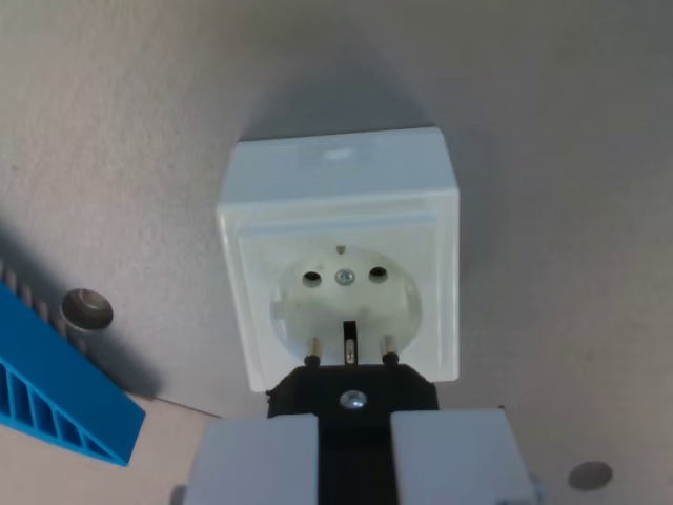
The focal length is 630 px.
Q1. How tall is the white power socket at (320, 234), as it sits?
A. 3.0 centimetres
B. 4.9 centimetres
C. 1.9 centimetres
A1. B

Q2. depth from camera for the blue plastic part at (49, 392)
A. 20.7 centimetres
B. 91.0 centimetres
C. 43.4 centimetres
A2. A

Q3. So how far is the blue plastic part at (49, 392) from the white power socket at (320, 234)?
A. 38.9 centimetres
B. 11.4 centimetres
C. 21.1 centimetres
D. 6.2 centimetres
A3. B

